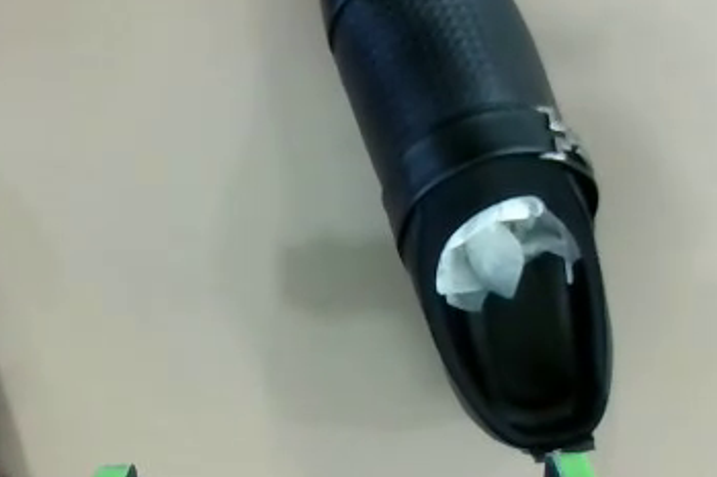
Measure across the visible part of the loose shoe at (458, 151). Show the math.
Actual size ~ 7.7 cm
Opposite edges: (377, 178), (560, 118)
Apparent size = sqrt((560 - 377)**2 + (178 - 118)**2) = 193 px
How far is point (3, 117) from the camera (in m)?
0.36
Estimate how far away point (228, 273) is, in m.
0.37
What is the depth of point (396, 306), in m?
0.36
